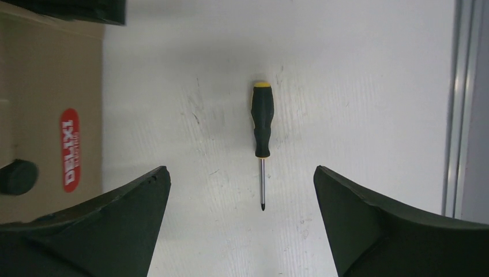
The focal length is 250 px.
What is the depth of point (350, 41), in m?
0.266
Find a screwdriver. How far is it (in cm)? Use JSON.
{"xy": [260, 121], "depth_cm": 26.6}
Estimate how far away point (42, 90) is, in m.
0.172
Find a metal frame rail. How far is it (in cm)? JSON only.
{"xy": [462, 104], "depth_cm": 29.5}
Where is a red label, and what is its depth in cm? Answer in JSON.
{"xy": [69, 149], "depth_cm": 21.9}
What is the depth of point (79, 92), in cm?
22.4
